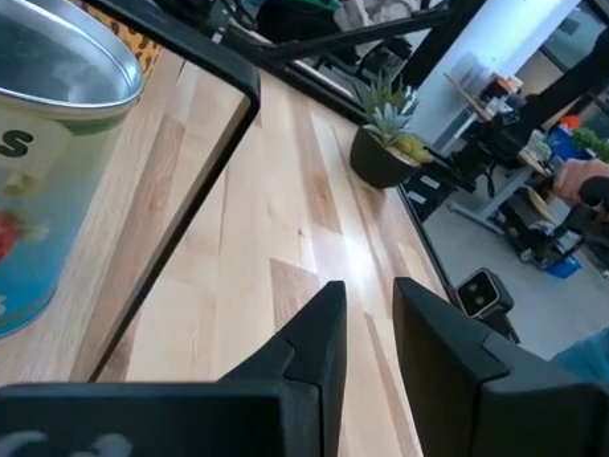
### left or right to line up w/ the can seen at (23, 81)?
left

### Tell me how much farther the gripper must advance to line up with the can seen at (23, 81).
approximately 1.2 cm

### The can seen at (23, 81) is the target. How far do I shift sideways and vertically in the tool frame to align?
8.5 cm left and 5.2 cm up

